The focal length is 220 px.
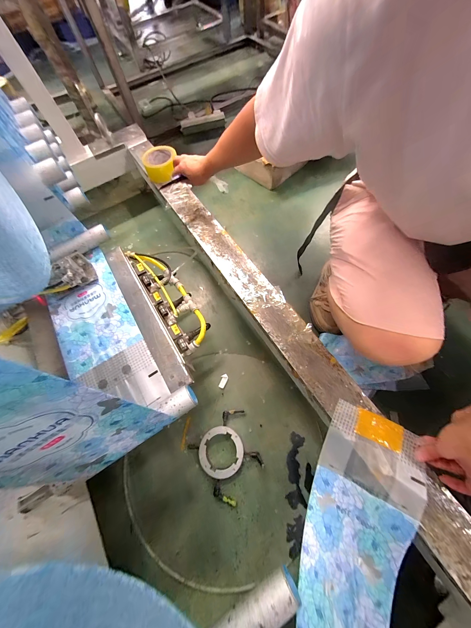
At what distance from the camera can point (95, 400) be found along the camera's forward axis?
0.211 m

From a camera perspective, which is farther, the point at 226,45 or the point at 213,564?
the point at 226,45

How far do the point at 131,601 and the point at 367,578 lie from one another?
39.8cm

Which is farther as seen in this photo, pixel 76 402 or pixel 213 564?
pixel 213 564

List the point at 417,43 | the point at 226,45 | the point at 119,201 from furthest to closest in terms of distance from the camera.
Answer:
the point at 226,45, the point at 119,201, the point at 417,43

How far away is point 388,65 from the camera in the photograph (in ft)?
0.514

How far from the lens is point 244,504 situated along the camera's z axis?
506 millimetres

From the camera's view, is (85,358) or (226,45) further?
(226,45)

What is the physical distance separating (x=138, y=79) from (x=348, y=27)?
1.932 m

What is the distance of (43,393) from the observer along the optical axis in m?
0.170

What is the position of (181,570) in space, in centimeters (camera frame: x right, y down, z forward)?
(-11.9, 56.0, 47.9)

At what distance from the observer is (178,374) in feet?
1.369

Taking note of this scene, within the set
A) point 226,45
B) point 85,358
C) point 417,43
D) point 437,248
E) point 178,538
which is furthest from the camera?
point 226,45

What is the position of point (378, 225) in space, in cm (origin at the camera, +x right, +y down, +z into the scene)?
(24.4, -15.1, 37.5)

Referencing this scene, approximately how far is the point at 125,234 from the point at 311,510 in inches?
39.40

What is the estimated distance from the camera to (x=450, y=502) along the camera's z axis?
0.336 meters

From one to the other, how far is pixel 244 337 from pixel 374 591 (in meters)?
0.517

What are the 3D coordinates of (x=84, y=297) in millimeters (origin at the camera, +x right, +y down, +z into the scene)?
(-342, -37, 497)

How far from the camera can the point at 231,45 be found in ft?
5.027

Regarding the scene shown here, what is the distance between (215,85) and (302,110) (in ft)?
5.270

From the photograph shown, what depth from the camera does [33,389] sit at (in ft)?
0.534

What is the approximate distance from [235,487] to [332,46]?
2.330 feet

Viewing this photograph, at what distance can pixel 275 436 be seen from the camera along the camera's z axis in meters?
0.552
